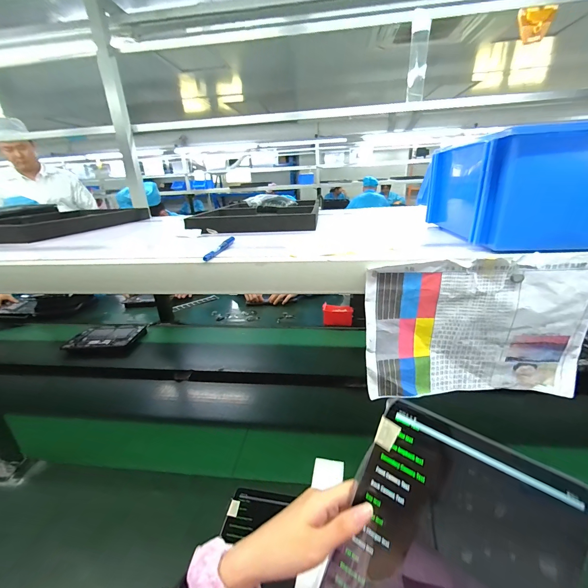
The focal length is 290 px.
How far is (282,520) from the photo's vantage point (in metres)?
0.270

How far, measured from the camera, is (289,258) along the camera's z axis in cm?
41.7

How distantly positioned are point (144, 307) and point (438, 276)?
136.0cm

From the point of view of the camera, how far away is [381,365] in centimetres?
42.1

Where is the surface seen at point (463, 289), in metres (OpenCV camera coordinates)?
(0.224, -0.006, 0.382)

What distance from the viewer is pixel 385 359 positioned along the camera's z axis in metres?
0.423

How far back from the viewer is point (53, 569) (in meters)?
0.434

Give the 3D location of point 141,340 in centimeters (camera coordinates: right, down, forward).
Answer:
(-55.1, 16.9, 104.8)

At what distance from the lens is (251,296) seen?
138.7 cm

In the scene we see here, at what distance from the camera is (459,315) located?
0.400 metres

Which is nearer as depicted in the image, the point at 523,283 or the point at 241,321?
the point at 523,283

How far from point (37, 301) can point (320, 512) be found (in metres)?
1.286

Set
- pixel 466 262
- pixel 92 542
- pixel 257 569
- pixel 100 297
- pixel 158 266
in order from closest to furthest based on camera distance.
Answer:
1. pixel 257 569
2. pixel 466 262
3. pixel 158 266
4. pixel 92 542
5. pixel 100 297

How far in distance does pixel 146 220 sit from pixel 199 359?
540 millimetres

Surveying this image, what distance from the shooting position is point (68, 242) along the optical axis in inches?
26.74

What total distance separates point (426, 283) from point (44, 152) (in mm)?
2480

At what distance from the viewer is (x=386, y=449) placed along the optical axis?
0.929ft

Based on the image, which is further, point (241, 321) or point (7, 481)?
point (241, 321)

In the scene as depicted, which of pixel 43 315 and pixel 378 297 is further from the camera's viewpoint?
pixel 43 315

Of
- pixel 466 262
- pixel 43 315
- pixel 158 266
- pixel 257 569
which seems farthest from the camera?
pixel 43 315

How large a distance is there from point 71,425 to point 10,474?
0.137 m

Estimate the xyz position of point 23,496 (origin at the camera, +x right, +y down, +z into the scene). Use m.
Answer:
(-0.477, 0.357, 0.509)

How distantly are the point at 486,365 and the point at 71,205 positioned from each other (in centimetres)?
196.1
